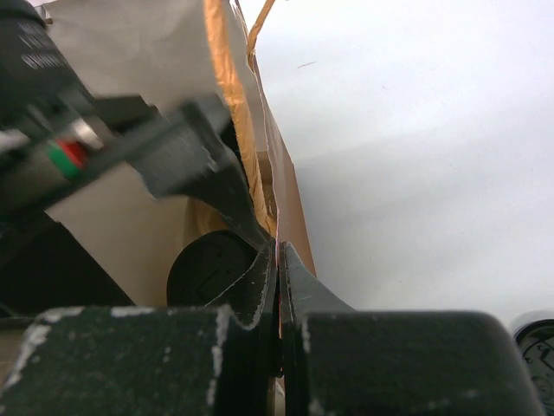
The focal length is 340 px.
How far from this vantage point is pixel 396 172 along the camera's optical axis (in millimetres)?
413

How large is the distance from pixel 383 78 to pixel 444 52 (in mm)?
97

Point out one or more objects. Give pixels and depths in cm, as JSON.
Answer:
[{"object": "lid", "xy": [212, 264], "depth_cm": 26.2}]

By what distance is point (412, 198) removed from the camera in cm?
39.9

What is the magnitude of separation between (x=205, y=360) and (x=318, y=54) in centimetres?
52.5

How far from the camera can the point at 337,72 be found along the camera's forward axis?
0.478m

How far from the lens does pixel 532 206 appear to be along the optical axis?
1.246 feet

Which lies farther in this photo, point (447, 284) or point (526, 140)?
point (526, 140)

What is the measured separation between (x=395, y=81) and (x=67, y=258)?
17.40 inches

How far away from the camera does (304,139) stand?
0.444 metres

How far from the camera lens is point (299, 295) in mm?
88

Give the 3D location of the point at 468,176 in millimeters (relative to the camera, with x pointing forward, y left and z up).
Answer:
(401, -224, 41)

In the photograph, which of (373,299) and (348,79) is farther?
(348,79)

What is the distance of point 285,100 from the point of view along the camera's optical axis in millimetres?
469

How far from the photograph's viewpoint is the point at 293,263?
0.376 feet

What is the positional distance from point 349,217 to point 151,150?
333 millimetres

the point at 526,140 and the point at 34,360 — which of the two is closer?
the point at 34,360

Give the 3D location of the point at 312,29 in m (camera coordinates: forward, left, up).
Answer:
(0.512, -0.049, 0.276)
